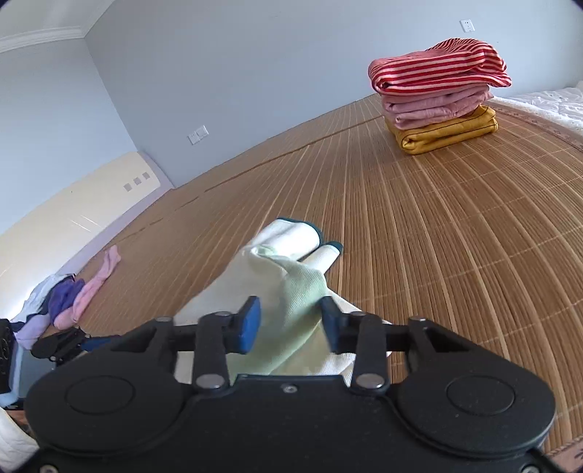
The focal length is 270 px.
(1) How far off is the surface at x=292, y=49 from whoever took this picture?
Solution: 53.8 inches
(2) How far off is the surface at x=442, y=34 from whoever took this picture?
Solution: 42.8 inches
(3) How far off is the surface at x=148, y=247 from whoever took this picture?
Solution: 29.2 inches
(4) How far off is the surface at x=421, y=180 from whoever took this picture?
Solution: 11.5 inches
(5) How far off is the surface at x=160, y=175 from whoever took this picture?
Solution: 78.1 inches
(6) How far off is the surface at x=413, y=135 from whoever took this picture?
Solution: 13.0 inches
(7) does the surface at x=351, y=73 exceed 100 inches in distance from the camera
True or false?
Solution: false
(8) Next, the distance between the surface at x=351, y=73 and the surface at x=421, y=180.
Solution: 57.0 inches
